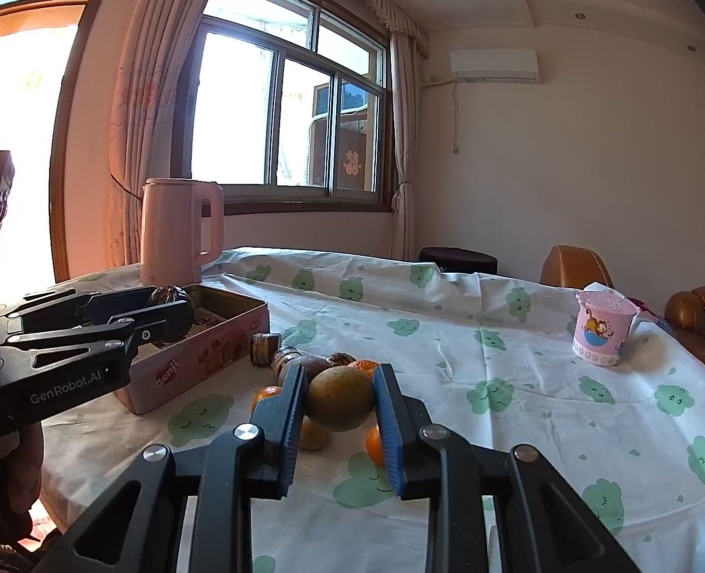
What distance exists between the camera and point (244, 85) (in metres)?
1.317

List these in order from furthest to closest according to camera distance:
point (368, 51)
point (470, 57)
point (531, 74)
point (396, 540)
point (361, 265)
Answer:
1. point (368, 51)
2. point (470, 57)
3. point (531, 74)
4. point (361, 265)
5. point (396, 540)

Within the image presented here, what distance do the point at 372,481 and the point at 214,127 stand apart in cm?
157.6

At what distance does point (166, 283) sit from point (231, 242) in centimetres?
94.4

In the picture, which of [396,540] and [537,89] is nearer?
[396,540]

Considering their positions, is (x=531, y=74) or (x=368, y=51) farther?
(x=368, y=51)

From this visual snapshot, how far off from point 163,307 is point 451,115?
280.1 cm

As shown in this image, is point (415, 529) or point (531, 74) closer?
point (415, 529)

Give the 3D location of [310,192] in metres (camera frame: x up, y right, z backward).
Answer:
(0.594, -0.257, -1.863)

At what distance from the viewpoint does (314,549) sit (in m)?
0.117

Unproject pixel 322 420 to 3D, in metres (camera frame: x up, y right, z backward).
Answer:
(-0.047, -0.010, -0.100)

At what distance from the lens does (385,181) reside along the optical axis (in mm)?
2410

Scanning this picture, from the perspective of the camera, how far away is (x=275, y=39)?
1.308 metres

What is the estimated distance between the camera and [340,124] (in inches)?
77.60

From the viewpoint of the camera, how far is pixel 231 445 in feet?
0.209

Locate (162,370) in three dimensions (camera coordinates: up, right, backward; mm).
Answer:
(-70, -159, -216)

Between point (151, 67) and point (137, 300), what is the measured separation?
3.977 ft

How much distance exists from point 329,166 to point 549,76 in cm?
201.9

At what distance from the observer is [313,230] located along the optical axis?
1.837 metres

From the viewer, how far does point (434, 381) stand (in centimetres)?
29.0

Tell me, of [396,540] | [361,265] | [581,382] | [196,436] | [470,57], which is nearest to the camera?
[396,540]

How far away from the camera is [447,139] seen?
2.373 m

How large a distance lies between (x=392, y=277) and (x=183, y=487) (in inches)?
19.00
